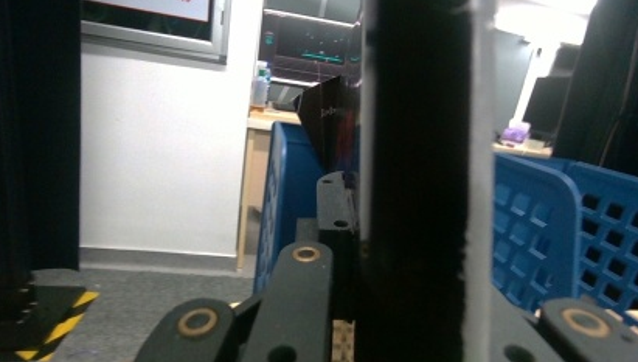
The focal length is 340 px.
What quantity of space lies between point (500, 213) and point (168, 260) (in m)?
1.52

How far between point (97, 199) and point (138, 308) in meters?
0.48

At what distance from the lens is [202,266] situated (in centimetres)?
152.6

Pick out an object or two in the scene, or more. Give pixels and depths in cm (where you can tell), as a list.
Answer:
- magazine (416, 188)
- rack (562, 221): 19.3 cm

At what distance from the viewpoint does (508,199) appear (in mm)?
234

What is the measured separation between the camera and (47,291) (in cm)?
122.3

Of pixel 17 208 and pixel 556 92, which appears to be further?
pixel 556 92

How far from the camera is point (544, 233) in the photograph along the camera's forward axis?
0.20 metres

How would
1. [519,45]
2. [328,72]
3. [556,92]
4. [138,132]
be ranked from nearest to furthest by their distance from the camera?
[138,132] → [328,72] → [556,92] → [519,45]

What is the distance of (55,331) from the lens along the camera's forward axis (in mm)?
1073

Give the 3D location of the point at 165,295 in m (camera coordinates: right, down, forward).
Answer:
(-0.608, 0.455, 1.326)

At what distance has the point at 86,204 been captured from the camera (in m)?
1.36

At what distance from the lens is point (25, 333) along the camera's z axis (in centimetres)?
104.6

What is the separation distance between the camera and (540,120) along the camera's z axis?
208.2 cm

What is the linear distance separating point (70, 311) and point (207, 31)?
43.67 inches

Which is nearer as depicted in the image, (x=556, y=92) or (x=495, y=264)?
(x=495, y=264)

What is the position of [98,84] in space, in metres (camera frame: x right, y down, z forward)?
(-0.819, -0.358, 1.242)

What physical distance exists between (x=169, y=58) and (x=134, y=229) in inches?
28.53
